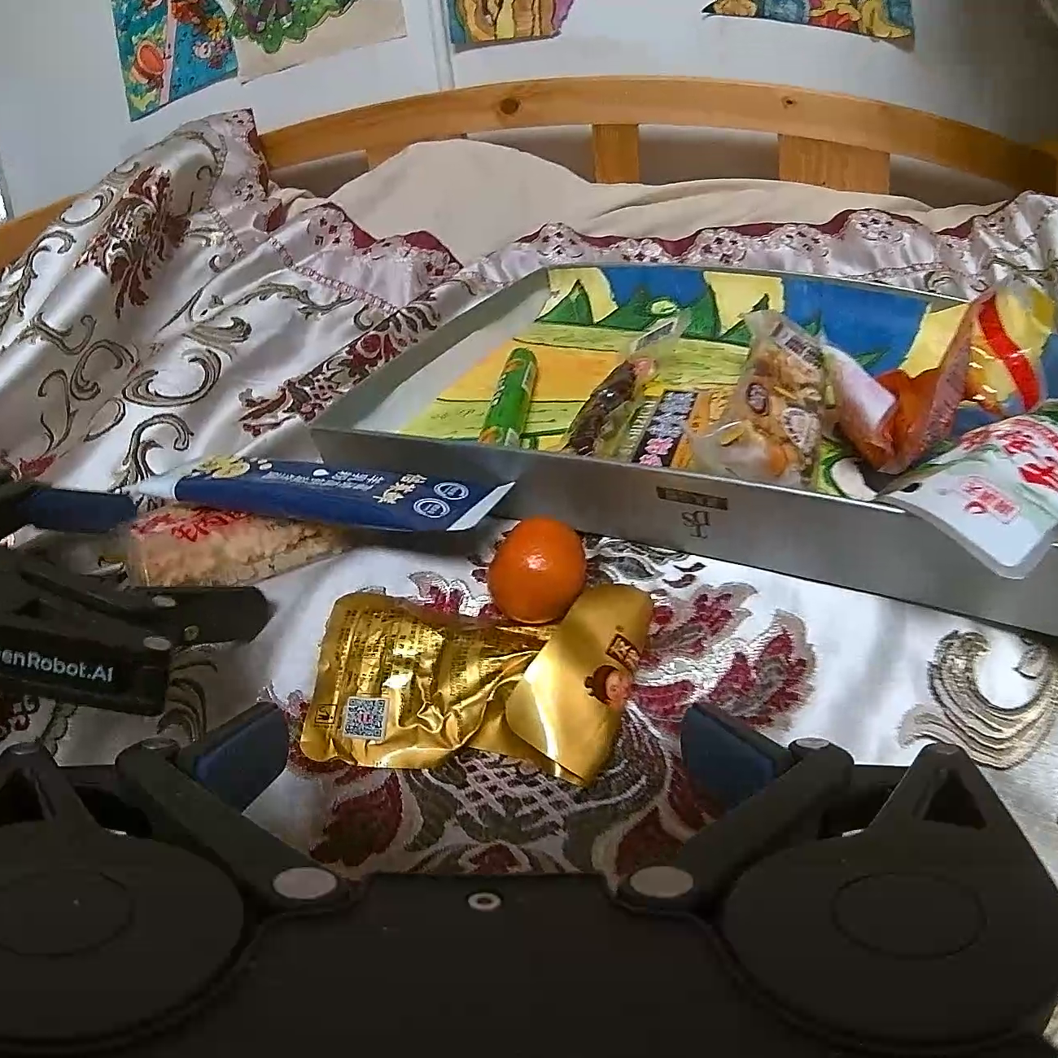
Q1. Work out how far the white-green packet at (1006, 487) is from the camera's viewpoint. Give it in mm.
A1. That's 125 millimetres.

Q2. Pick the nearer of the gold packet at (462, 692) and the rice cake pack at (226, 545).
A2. The gold packet is the nearer one.

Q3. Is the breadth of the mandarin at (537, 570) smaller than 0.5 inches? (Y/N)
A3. N

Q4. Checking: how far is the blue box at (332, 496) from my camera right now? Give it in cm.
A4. The depth is 21.4 centimetres.

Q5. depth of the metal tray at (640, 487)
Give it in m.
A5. 0.193 metres or so.

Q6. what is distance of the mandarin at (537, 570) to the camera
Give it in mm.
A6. Approximately 183 millimetres.

